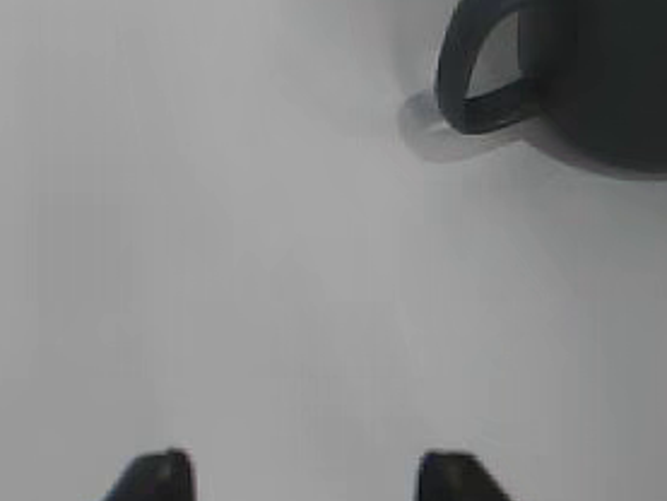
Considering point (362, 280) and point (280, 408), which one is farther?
point (362, 280)

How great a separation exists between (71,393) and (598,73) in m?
0.18

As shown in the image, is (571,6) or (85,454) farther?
(571,6)

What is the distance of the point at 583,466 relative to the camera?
1.032 ft

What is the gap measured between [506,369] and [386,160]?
0.295ft

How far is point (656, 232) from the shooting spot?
0.36m

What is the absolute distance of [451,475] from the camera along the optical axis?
0.368 ft

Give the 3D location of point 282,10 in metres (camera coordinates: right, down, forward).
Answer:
(-0.019, -0.091, 0.446)

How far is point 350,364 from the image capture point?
340 millimetres

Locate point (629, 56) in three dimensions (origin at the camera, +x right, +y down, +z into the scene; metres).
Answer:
(0.086, -0.057, 0.350)

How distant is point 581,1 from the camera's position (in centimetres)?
35.1

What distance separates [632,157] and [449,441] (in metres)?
0.12

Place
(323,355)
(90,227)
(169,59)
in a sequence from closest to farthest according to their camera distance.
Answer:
(323,355) < (90,227) < (169,59)

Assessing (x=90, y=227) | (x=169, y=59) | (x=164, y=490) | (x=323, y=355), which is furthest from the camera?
(x=169, y=59)

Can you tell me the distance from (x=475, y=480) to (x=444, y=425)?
0.22m

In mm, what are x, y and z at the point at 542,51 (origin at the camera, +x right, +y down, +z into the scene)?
(65, -62, 374)

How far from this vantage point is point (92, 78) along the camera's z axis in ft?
1.41

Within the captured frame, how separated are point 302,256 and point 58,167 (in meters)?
0.10

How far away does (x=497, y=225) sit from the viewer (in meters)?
0.37

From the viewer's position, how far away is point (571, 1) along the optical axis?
1.159 ft

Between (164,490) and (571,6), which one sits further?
(571,6)

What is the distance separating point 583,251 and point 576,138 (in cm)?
4.3

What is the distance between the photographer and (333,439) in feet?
1.06
